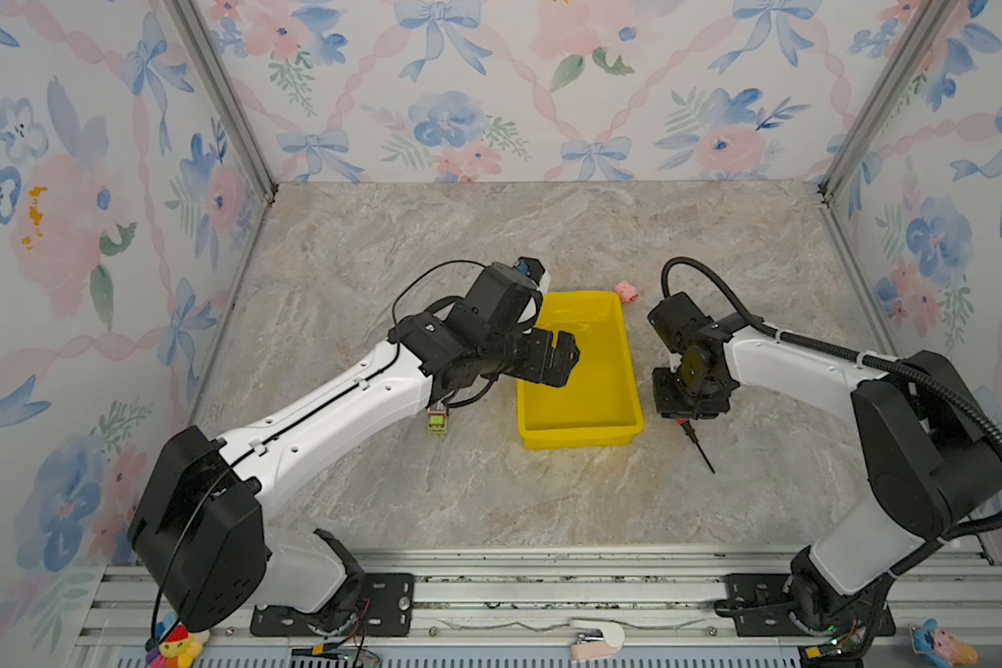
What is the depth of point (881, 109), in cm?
106.5
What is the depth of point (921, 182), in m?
1.01
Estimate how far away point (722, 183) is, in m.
1.24
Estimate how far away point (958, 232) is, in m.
0.92
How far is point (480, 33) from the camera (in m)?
1.00
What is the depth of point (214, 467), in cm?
44.7
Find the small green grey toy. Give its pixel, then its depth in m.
(438, 414), 0.889 m
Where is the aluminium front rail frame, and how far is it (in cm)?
(536, 613), 75.9 cm
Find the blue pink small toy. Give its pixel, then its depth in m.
(928, 639), 0.706 m
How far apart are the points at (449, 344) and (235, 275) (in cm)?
73.7
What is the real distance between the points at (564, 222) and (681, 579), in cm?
63.4
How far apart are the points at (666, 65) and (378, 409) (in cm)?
80.8
